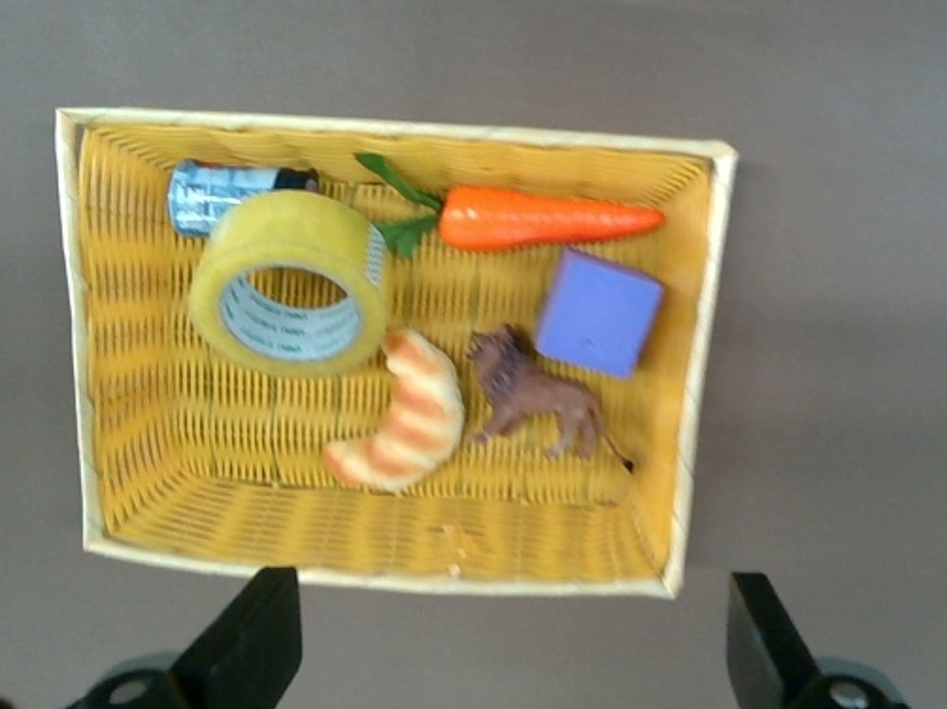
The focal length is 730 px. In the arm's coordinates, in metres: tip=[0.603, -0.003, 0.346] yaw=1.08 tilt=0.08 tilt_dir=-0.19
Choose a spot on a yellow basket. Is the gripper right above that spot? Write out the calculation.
Yellow basket: pixel (206, 479)
Going straight down, the gripper lands at: (535, 330)
Error right in the picture ~ -0.232 m
Error up in the picture ~ -0.109 m
Picture right, in the arm's axes = (cos(yaw), sin(yaw)) = (cos(1.08), sin(1.08)) = (0.471, 0.882)
Picture up, in the arm's axes = (-sin(yaw), cos(yaw)) = (-0.882, 0.471)
Move = error right * picture right + error up * picture up = -0.232 * (0.471, 0.882) + (-0.109) * (-0.882, 0.471) = (-0.013, -0.256) m
New position = tip + move = (0.603, -0.003) + (-0.013, -0.256) = (0.590, -0.259) m
Length of the move = sqrt((-0.013)**2 + (-0.256)**2) = 0.256 m
Lined up (within 0.02 m)? 0.256 >= 0.02, so no
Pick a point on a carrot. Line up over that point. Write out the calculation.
Carrot: pixel (481, 217)
Going straight down, the gripper lands at: (535, 330)
Error right in the picture ~ -0.032 m
Error up in the picture ~ 0.070 m
Picture right, in the arm's axes = (cos(yaw), sin(yaw)) = (cos(1.08), sin(1.08)) = (0.471, 0.882)
Picture up, in the arm's axes = (-sin(yaw), cos(yaw)) = (-0.882, 0.471)
Move = error right * picture right + error up * picture up = -0.032 * (0.471, 0.882) + 0.070 * (-0.882, 0.471) = (-0.077, 0.005) m
New position = tip + move = (0.603, -0.003) + (-0.077, 0.005) = (0.526, 0.002) m
Length of the move = sqrt((-0.077)**2 + 0.005**2) = 0.077 m
Lined up before moving (within 0.02 m)? 0.077 >= 0.02, so no
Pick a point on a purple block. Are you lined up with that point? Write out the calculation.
Purple block: pixel (598, 312)
Going straight down, the gripper lands at: (535, 330)
Error right in the picture ~ 0.038 m
Error up in the picture ~ 0.014 m
Picture right, in the arm's axes = (cos(yaw), sin(yaw)) = (cos(1.08), sin(1.08)) = (0.471, 0.882)
Picture up, in the arm's axes = (-sin(yaw), cos(yaw)) = (-0.882, 0.471)
Move = error right * picture right + error up * picture up = 0.038 * (0.471, 0.882) + 0.014 * (-0.882, 0.471) = (0.006, 0.040) m
New position = tip + move = (0.603, -0.003) + (0.006, 0.040) = (0.609, 0.037) m
Length of the move = sqrt(0.006**2 + 0.040**2) = 0.040 m
Lined up (within 0.02 m)? 0.040 >= 0.02, so no
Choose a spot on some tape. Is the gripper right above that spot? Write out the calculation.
Tape: pixel (297, 230)
Going straight down, the gripper lands at: (535, 330)
Error right in the picture ~ -0.129 m
Error up in the picture ~ 0.066 m
Picture right, in the arm's axes = (cos(yaw), sin(yaw)) = (cos(1.08), sin(1.08)) = (0.471, 0.882)
Picture up, in the arm's axes = (-sin(yaw), cos(yaw)) = (-0.882, 0.471)
Move = error right * picture right + error up * picture up = -0.129 * (0.471, 0.882) + 0.066 * (-0.882, 0.471) = (-0.119, -0.083) m
New position = tip + move = (0.603, -0.003) + (-0.119, -0.083) = (0.484, -0.086) m
Length of the move = sqrt((-0.119)**2 + (-0.083)**2) = 0.145 m
Lined up (within 0.02 m)? 0.145 >= 0.02, so no
